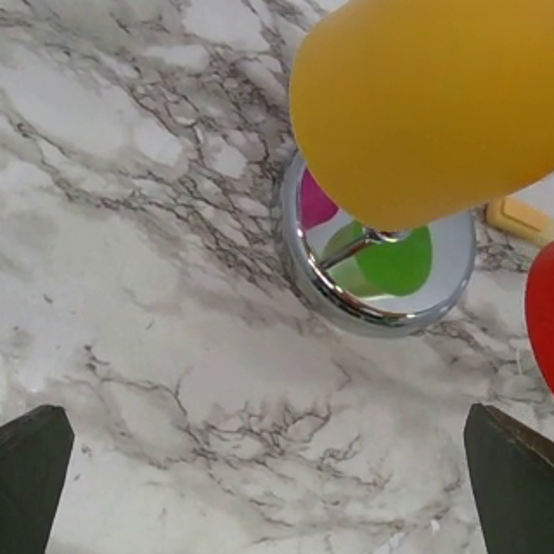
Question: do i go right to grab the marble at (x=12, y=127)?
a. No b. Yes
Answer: a

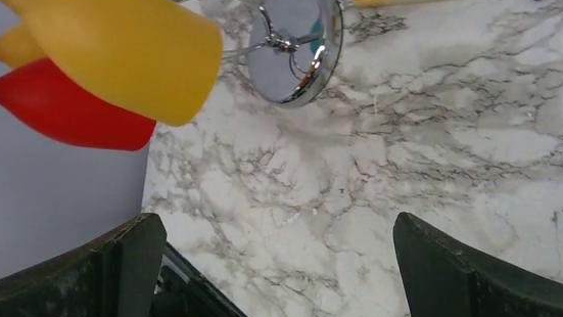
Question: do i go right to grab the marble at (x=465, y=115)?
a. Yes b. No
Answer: a

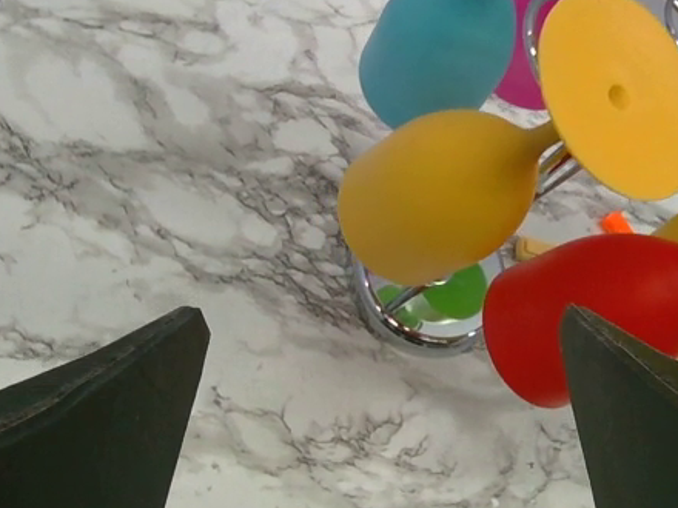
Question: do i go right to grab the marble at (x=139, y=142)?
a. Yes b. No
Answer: b

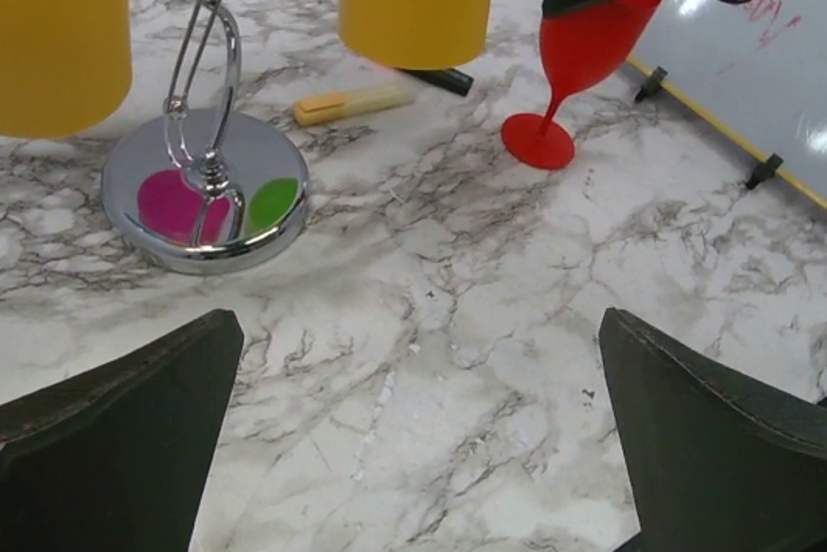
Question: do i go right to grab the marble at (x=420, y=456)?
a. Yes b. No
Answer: b

